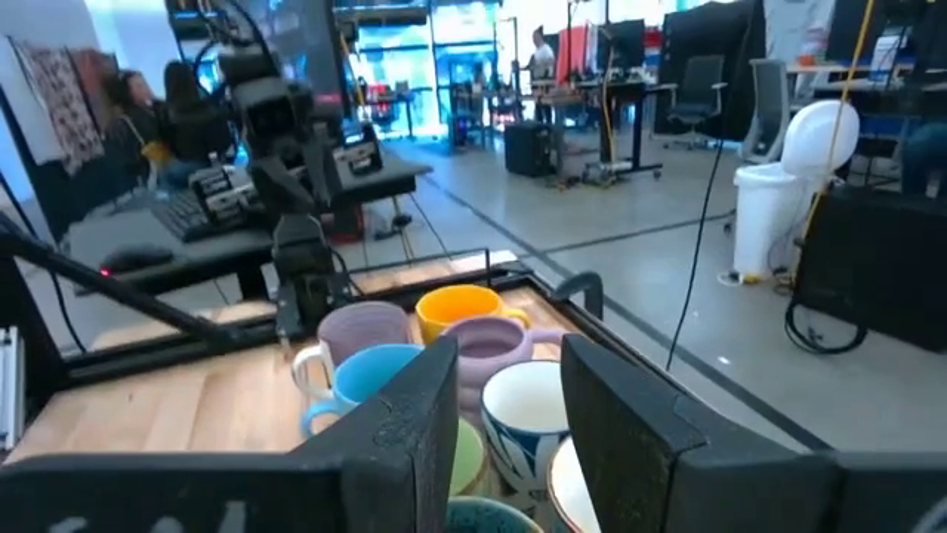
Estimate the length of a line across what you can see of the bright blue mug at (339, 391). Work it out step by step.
True size: about 10.5 cm
Edges: (302, 420), (404, 343)
Size in the image = sqrt((404 - 302)^2 + (420 - 343)^2) = 128 px
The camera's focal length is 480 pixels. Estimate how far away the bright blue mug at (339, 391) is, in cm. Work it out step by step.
Distance = focal length * true size / size in the image = 480 * 10.5 / 128 = 39.4 cm
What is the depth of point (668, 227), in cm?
336.5
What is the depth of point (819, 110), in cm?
207.3
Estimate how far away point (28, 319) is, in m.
0.63
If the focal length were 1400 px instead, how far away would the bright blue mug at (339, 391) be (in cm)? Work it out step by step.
Distance = focal length * true size / size in the image = 1400 * 10.5 / 128 = 114.8 cm
